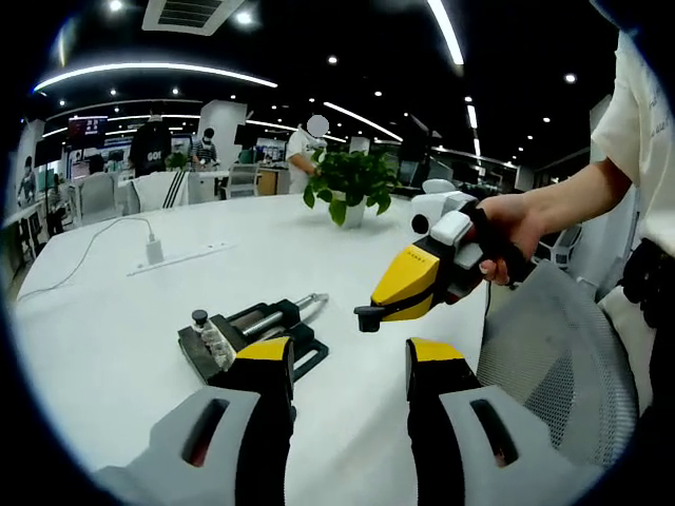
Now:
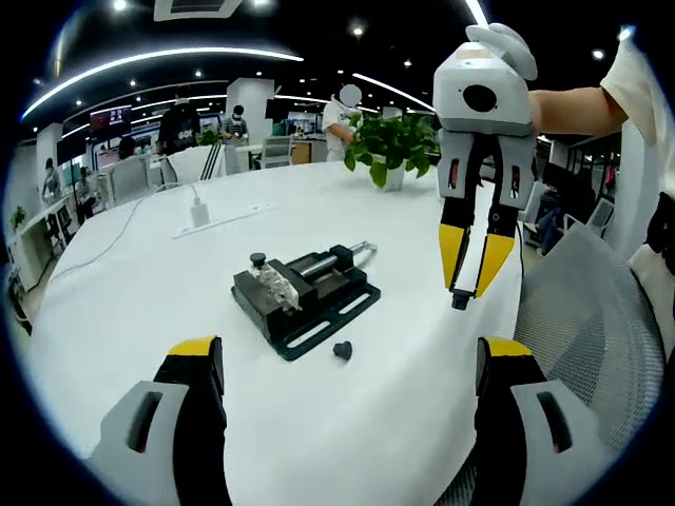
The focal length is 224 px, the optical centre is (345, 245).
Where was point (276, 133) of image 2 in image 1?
[244, 159]
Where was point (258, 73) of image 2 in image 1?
[233, 96]
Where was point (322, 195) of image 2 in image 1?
[279, 233]
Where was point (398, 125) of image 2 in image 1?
[360, 161]
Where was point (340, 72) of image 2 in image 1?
[311, 100]
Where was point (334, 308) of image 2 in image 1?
hidden
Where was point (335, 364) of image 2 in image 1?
hidden
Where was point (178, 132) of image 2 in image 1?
[148, 152]
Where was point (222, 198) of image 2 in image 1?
[180, 232]
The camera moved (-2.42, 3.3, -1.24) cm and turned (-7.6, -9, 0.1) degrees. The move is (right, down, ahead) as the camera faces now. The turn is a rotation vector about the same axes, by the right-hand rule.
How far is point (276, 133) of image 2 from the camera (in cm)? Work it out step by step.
Match in image 1: (244, 159)
Lens distortion: too large to triangulate
Depth ≈ 355.5 cm
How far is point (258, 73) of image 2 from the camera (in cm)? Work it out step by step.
Match in image 1: (233, 96)
Lens distortion: too large to triangulate
Depth ≈ 400.6 cm
